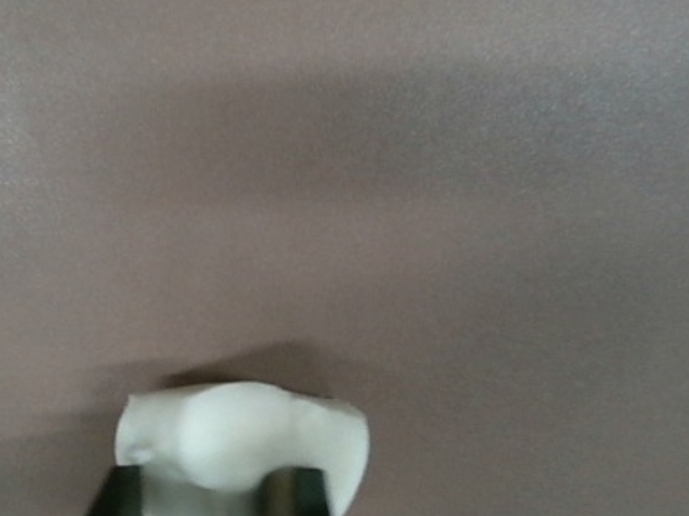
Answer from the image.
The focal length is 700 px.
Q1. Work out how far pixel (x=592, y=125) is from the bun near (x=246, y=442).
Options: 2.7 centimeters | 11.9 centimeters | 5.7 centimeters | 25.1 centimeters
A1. 11.9 centimeters

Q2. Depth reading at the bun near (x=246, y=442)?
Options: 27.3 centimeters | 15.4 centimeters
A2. 15.4 centimeters

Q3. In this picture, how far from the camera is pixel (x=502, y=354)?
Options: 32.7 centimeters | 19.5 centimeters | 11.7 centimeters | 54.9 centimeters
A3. 19.5 centimeters

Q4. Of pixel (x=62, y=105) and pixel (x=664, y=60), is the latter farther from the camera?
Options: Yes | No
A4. Yes

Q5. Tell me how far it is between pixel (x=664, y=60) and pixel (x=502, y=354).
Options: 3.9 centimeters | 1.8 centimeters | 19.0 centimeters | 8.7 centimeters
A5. 8.7 centimeters

